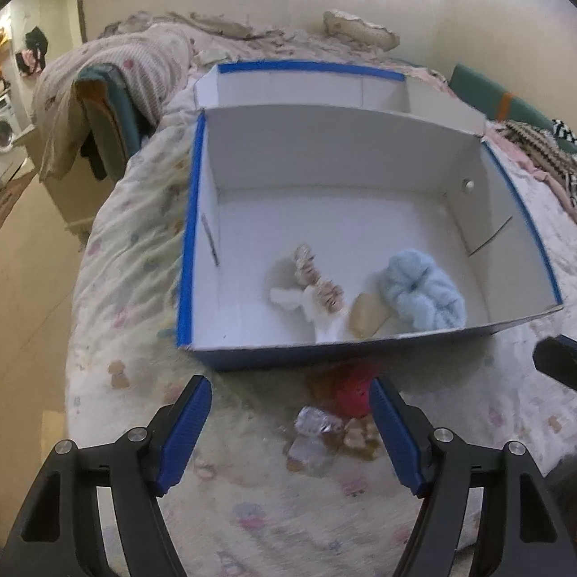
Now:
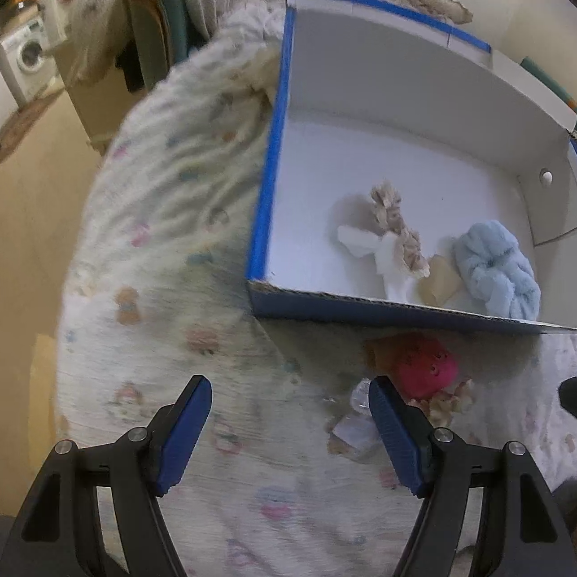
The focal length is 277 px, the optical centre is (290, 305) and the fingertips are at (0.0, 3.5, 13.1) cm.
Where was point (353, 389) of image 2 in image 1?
[297, 417]
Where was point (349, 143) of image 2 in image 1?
[274, 213]
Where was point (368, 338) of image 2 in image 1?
[308, 374]
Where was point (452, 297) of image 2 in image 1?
[383, 325]
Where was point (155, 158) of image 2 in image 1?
[123, 252]
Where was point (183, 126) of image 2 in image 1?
[141, 222]
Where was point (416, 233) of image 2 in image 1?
[330, 282]
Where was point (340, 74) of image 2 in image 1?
[252, 156]
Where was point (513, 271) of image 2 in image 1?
[431, 289]
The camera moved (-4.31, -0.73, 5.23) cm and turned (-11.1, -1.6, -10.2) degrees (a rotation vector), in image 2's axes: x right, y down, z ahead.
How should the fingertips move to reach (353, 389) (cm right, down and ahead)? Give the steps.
In image 1: (297, 417)
Lens distortion: small
With the camera's turn undone = (297, 417) rotated by (11.1, 1.6, 10.2) degrees = (290, 359)
Parallax in x = 290 - 353 = -63 px
Pixels from centre = 290 - 290 = 0 px
Depth = (focal length * move right - pixels from centre * move ahead) / parallax = (277 * (-4.31) - 0 * 5.23) / (-63) = (-1193.87 - 0) / (-63) = -1193.87 / (-63) = 19.0 cm
Right of the camera: about 4.5 cm
Down from the camera: about 6.0 cm
From the fingertips = (right, down, depth) - fingertips = (4.5, 6.0, 19.0) - (0.0, 3.5, 13.1) = (4.5, 2.5, 5.9) cm
Between the fingers? no
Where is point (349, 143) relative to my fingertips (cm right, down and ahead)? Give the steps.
In image 1: (274, 213)
Lens distortion: too large to triangulate
Depth by eye: about 23.6 cm
Right of the camera: about 5.9 cm
Down from the camera: about -16.1 cm
From the fingertips = (right, down, depth) - fingertips = (5.9, -16.1, 23.6) - (0.0, 3.5, 13.1) = (5.9, -19.6, 10.5) cm
Between the fingers? no
